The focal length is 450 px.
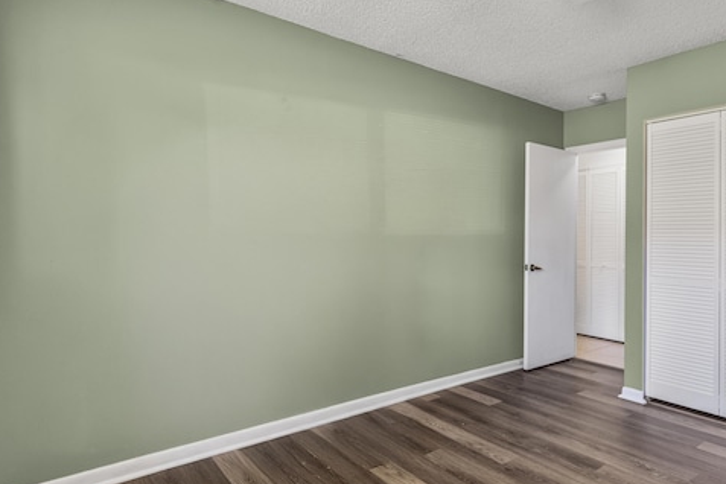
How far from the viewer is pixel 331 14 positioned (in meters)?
2.75

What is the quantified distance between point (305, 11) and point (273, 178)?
1.01m

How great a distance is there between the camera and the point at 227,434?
269 cm

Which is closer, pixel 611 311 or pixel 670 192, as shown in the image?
pixel 670 192

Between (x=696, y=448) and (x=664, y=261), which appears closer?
(x=696, y=448)

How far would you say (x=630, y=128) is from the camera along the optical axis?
10.9 ft

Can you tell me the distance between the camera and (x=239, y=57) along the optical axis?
2.72 meters

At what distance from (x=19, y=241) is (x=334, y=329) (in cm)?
173

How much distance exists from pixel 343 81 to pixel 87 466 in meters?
2.63

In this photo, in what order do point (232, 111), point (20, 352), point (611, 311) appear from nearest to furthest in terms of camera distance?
point (20, 352) < point (232, 111) < point (611, 311)

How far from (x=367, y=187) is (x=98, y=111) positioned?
1614 mm

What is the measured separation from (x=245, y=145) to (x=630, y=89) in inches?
114

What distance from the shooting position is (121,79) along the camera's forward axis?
2411 millimetres

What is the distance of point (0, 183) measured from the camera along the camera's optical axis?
7.11ft

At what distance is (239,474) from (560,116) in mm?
4324

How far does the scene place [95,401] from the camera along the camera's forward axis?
235 cm

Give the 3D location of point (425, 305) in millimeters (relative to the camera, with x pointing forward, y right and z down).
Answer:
(3528, 506, 501)

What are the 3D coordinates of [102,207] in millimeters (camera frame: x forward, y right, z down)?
(2365, -1278, -169)

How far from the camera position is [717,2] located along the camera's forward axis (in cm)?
237

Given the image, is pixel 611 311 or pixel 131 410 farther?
pixel 611 311

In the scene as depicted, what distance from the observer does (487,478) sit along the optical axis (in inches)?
88.9

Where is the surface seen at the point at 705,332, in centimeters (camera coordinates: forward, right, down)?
(291, 238, 63)

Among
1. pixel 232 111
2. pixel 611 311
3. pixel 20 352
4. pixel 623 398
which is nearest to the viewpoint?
pixel 20 352
